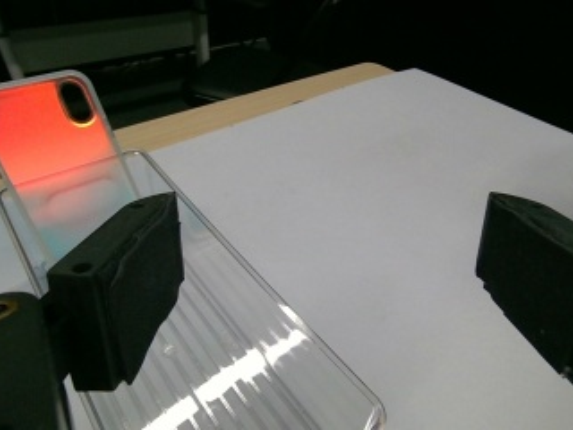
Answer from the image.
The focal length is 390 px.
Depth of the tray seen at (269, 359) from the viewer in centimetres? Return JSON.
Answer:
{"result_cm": 26.1}
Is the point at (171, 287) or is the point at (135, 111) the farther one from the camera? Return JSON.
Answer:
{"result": "point at (135, 111)"}
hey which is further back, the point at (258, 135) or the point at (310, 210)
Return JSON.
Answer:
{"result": "point at (258, 135)"}
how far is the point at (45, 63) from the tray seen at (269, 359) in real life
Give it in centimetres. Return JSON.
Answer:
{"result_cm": 165.5}
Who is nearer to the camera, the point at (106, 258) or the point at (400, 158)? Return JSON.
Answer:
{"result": "point at (106, 258)"}
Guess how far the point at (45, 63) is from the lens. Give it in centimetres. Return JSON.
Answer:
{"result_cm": 148.9}
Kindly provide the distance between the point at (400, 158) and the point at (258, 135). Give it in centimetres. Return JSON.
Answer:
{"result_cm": 17.3}
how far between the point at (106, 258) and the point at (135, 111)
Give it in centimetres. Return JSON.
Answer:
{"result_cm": 193.7}
